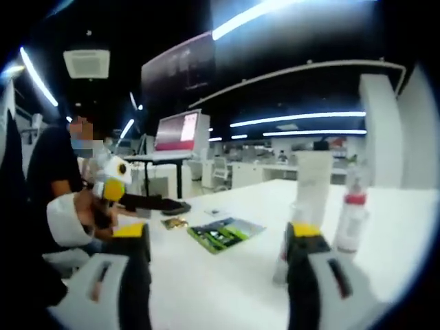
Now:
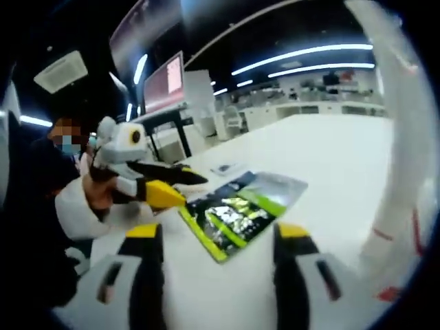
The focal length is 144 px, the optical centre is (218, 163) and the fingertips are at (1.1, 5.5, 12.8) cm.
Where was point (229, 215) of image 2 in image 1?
[218, 235]
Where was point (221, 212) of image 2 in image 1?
[213, 234]
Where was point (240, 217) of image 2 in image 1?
[224, 237]
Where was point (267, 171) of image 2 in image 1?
[244, 219]
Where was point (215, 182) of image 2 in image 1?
[207, 219]
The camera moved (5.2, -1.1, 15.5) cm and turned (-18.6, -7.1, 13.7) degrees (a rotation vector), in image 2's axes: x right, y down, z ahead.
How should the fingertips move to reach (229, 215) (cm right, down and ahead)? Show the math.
Match in image 1: (218, 235)
Lens distortion: too large to triangulate
Depth by eye ~ 17.5 cm
Right of the camera ~ 1.4 cm
Down from the camera ~ 6.7 cm
From the fingertips = (right, down, depth) - fingertips = (1.4, 6.7, 17.5) - (1.1, 5.5, 12.8) = (0.3, 1.2, 4.7) cm
Is that point where the fingertips would close? no
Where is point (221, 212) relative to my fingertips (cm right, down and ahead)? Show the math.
Match in image 1: (213, 234)
Lens distortion: too large to triangulate
Depth by eye ~ 18.5 cm
Right of the camera ~ 0.3 cm
Down from the camera ~ 6.6 cm
From the fingertips = (right, down, depth) - fingertips = (0.3, 6.6, 18.5) - (1.1, 5.5, 12.8) = (-0.8, 1.1, 5.7) cm
Is that point where the fingertips would close? no
